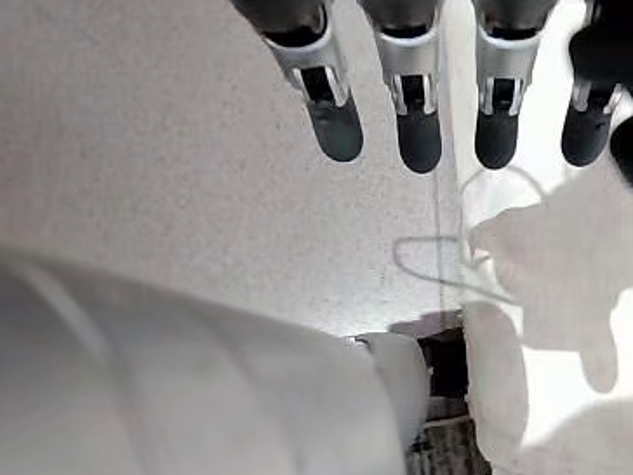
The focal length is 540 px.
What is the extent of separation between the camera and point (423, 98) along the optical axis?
6.48 inches

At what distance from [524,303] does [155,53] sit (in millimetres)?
646

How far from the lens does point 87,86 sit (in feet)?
2.649

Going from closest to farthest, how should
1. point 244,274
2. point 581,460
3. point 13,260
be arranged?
point 13,260 → point 581,460 → point 244,274

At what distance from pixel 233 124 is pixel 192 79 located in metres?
0.084

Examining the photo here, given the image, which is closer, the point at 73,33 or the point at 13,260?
the point at 13,260

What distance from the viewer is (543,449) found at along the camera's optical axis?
0.290 meters

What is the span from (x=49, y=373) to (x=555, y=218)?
0.280m

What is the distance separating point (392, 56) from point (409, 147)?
0.107ft

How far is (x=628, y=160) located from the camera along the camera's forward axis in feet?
0.222

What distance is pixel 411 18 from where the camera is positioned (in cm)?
13.4

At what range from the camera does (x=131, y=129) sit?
2.567 feet

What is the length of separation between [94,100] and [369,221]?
392 mm

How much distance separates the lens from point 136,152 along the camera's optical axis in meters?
0.773

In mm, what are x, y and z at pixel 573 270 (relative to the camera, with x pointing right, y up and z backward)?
(149, -18, -297)

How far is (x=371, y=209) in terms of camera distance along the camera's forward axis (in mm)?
702

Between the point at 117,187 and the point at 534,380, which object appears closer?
the point at 534,380

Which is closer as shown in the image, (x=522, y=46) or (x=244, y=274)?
(x=522, y=46)

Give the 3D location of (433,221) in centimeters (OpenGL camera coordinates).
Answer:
(14.9, 2.1, -68.3)

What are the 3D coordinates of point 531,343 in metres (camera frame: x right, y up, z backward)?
(0.132, -0.065, -0.316)

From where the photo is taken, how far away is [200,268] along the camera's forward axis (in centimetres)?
72.0

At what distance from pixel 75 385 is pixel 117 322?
0.022m

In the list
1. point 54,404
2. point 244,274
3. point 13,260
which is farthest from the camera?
point 244,274
